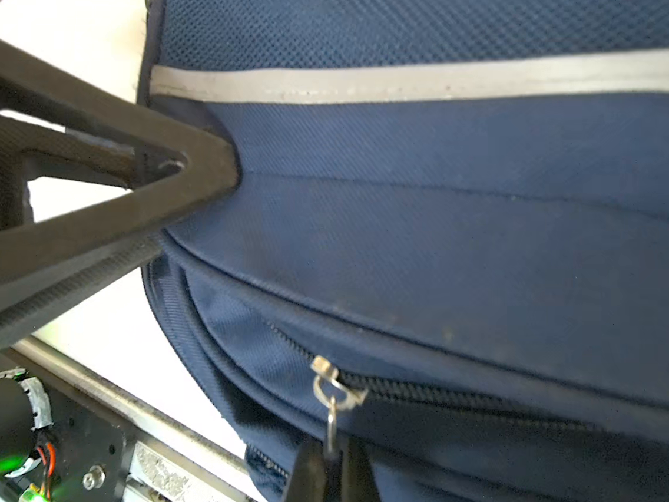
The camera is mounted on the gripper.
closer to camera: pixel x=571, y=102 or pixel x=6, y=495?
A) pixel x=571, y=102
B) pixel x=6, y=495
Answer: A
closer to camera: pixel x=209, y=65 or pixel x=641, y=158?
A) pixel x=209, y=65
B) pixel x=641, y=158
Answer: B
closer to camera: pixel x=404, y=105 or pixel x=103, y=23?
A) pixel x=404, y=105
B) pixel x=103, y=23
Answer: A
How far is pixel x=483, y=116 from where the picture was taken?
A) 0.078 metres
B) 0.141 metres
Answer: A
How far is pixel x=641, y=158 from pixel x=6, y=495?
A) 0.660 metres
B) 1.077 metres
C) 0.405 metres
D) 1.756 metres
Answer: C
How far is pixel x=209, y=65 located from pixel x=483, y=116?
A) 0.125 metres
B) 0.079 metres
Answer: B
